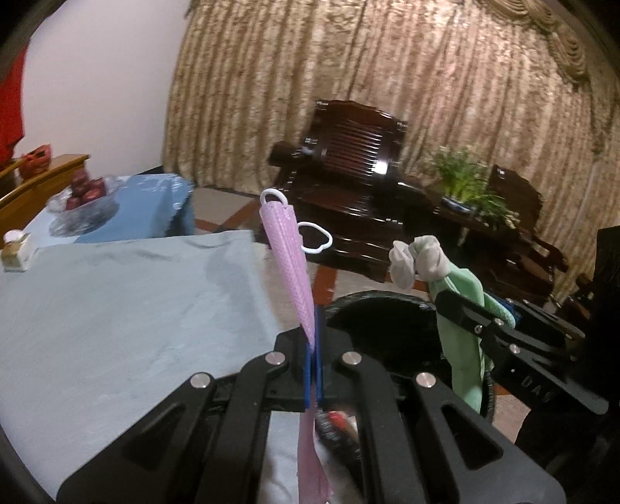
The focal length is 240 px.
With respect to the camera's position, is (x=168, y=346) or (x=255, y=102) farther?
(x=255, y=102)

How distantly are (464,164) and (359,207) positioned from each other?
2.739 ft

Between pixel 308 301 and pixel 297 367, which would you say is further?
pixel 308 301

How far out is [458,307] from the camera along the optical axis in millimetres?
126

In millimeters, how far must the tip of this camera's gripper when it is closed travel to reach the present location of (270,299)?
264

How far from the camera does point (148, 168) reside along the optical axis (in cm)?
189.5

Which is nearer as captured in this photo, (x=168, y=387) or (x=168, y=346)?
(x=168, y=387)

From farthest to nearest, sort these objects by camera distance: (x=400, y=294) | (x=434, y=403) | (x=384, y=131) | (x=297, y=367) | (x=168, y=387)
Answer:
(x=384, y=131) > (x=400, y=294) > (x=168, y=387) > (x=297, y=367) > (x=434, y=403)

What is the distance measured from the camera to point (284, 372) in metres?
0.076

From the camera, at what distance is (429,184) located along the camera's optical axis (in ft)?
5.800

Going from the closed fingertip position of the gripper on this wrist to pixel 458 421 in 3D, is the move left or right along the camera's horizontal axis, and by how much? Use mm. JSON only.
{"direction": "right", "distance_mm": 45}

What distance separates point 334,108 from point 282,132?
1.756 ft

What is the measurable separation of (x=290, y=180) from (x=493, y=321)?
4.284ft

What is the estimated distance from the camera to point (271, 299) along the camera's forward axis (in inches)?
15.24

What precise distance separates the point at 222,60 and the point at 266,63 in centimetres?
44.4

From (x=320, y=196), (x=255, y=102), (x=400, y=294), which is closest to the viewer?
(x=400, y=294)

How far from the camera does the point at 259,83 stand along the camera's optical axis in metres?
1.669

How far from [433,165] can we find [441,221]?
518 mm

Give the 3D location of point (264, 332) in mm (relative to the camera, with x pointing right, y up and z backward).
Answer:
(-64, -106, -311)

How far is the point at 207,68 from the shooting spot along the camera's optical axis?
5.183ft

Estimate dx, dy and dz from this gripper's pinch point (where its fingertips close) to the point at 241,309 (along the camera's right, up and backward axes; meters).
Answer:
(-0.107, -0.049, -0.216)

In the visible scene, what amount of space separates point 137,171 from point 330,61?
201.3 centimetres

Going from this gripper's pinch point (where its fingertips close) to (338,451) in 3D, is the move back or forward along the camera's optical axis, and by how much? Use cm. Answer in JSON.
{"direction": "forward", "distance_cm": 5.7}

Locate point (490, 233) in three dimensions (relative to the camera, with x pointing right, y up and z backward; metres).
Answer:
(1.259, 0.152, -1.336)

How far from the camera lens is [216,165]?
2.073m

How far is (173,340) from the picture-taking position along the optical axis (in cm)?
28.2

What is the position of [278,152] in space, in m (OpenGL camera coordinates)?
(-0.181, 0.548, -1.186)
